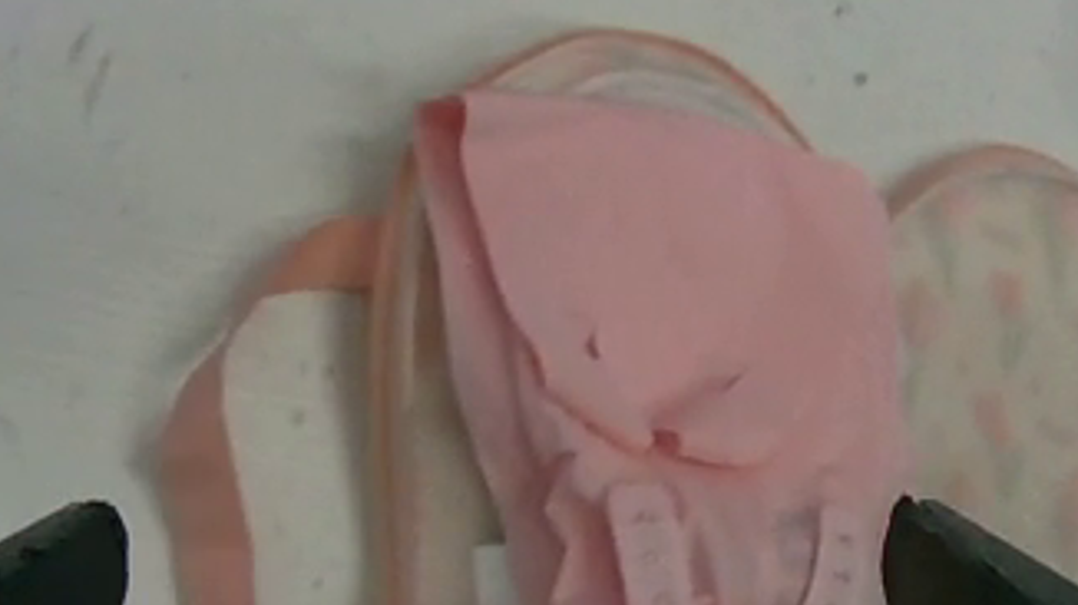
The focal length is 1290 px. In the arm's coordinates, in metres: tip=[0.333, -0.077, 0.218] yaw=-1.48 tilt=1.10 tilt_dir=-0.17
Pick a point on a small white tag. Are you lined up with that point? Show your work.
Small white tag: pixel (494, 583)
Spot straight below the gripper: (177, 538)
Offset right in the picture ≈ 0.087 m
Offset up in the picture ≈ -0.011 m
Picture right, in the arm's axes = (cos(yaw), sin(yaw)) = (cos(-1.48), sin(-1.48)) = (0.091, -0.996)
Picture up, in the arm's axes = (-sin(yaw), cos(yaw)) = (0.996, 0.091)
Move = offset right × picture right + offset up × picture up = 0.087 × (0.091, -0.996) + (-0.011) × (0.996, 0.091) = (-0.003, -0.088) m
Target = tip + move = (0.333, -0.077) + (-0.003, -0.088) = (0.330, -0.165) m
Length of the move = √((-0.003)² + (-0.088)²) = 0.088 m
Lined up (within 0.02 m)? 0.088 ≥ 0.02, so no
